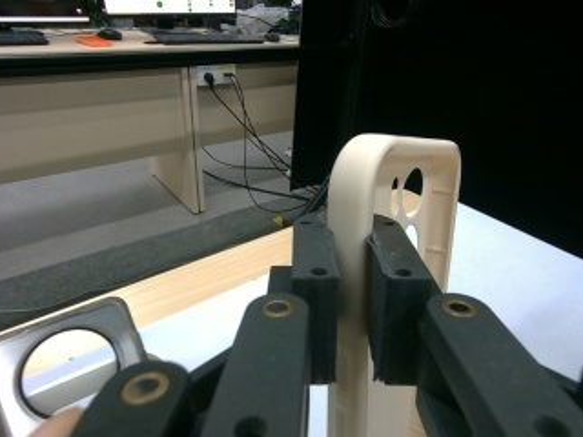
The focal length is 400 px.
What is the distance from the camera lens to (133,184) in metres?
2.16

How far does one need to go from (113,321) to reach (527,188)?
44.07 inches

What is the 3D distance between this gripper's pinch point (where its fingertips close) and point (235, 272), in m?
0.42

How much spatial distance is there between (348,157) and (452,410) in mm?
59

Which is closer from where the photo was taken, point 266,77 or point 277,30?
point 266,77

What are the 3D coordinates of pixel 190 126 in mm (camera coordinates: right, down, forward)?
(-421, -385, 1676)

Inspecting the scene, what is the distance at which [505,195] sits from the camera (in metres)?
1.11

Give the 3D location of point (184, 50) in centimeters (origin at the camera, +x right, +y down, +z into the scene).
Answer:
(-32.4, -51.5, 122.2)

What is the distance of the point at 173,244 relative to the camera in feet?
5.57

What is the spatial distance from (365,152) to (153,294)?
0.44 metres

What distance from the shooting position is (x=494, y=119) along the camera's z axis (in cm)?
108.1

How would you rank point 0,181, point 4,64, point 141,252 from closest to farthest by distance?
point 4,64
point 0,181
point 141,252

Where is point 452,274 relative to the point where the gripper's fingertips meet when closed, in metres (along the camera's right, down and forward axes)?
(0.193, 0.064, 0.386)

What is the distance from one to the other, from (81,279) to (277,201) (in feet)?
3.11

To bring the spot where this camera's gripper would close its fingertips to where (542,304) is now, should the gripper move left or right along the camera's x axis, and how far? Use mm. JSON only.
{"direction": "right", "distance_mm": 282}

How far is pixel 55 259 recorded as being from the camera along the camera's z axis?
1.59m

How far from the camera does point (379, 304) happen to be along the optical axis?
0.270 ft

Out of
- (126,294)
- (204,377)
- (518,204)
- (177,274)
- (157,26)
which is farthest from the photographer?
(157,26)

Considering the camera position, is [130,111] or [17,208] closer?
[130,111]

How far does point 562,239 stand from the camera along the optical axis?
1.02 meters

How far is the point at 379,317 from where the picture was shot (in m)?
0.08

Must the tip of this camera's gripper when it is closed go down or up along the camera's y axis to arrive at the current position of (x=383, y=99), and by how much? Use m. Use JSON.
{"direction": "up", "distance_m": 0.434}

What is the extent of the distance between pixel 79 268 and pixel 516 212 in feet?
5.03

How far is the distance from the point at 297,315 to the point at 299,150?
5.283 feet

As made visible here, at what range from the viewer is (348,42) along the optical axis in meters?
1.39

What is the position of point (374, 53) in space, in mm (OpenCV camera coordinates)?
(292, -578, 1369)

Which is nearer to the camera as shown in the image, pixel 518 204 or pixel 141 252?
pixel 518 204
